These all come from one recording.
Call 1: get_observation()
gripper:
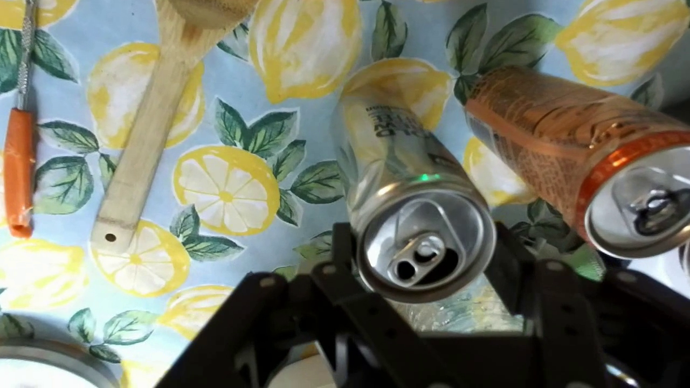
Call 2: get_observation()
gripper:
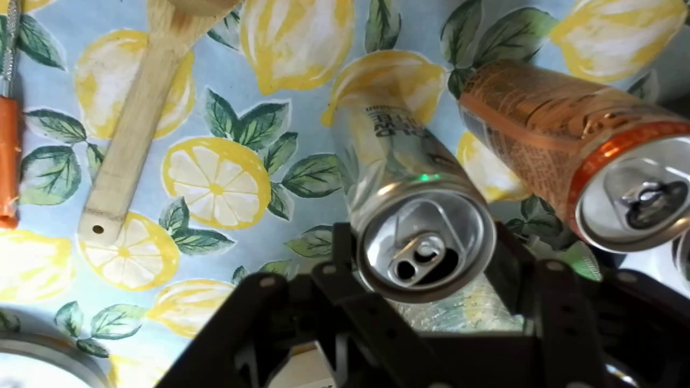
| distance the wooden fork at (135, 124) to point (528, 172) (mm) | 243 |
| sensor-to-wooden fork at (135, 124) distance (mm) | 263 |
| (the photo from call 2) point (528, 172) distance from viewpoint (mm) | 198 |
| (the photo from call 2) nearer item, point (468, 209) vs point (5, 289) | point (468, 209) |
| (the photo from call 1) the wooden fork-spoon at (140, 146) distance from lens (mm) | 271 |
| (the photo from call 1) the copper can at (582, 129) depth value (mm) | 168 |
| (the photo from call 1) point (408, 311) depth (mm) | 373 |
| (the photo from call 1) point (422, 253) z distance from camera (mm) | 151 |
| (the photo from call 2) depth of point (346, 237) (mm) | 147 |
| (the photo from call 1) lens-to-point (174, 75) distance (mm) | 249 |
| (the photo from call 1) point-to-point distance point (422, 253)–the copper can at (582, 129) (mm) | 88 |
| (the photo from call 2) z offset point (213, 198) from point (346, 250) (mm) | 163 |
